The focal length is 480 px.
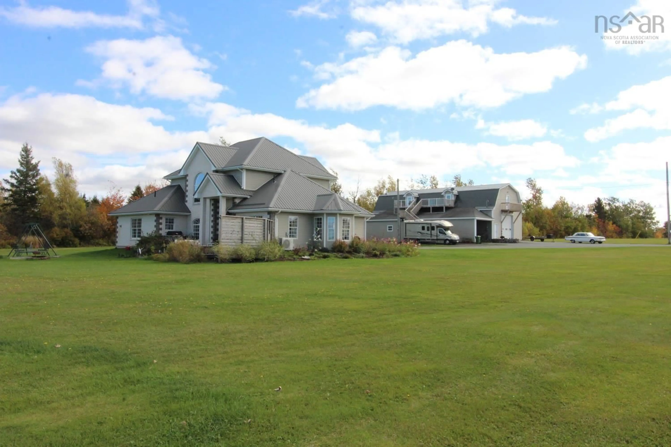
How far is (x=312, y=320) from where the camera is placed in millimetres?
9500

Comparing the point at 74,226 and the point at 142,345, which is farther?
the point at 74,226

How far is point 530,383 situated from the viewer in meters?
5.94

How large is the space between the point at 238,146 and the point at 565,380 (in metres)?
37.3

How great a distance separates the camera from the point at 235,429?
4.84 m

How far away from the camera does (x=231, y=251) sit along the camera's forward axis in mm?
25344

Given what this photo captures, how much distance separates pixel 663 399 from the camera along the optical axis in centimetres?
541

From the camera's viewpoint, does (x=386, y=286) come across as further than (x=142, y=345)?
Yes

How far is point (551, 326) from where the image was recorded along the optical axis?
29.4 ft

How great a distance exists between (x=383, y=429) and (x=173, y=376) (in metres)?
2.98

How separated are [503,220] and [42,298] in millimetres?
55781

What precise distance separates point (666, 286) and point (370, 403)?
1341 cm

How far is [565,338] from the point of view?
8.07 m

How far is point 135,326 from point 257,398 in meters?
4.42

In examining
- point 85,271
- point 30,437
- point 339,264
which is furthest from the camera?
point 339,264

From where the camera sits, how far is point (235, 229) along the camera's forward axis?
26.9 meters

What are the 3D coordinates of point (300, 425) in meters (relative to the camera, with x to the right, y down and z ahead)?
(-0.35, 2.05, 4.87)

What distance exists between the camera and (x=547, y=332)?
27.8ft

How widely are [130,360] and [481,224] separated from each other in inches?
2262

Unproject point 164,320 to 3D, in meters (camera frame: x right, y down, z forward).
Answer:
(-3.39, 1.92, 9.52)

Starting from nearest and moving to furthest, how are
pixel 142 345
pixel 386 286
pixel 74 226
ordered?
pixel 142 345 → pixel 386 286 → pixel 74 226

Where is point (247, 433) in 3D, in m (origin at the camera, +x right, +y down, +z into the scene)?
(-0.87, 2.08, 4.75)

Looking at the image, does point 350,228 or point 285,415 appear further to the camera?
point 350,228
